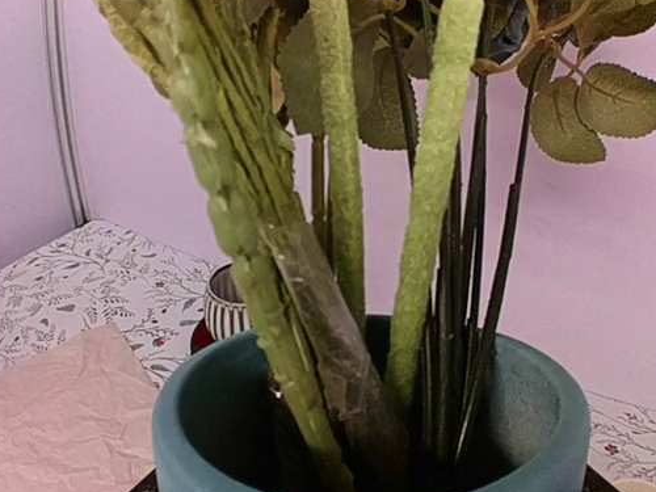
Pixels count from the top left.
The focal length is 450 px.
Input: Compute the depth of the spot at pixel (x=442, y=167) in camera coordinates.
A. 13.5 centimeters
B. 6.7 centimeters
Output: B
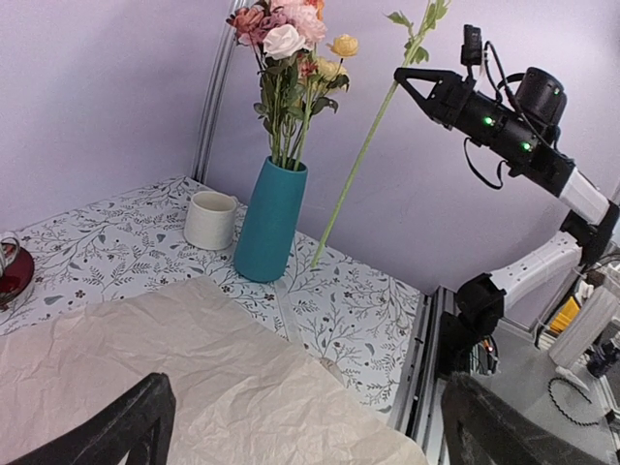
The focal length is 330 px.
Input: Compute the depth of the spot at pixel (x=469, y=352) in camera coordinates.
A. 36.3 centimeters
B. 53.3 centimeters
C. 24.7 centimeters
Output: B
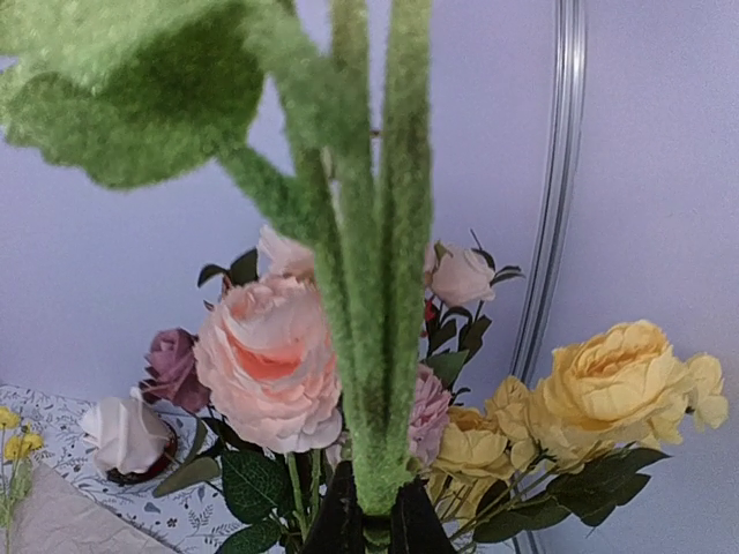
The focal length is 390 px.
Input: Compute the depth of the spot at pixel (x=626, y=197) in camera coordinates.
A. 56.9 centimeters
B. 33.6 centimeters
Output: B
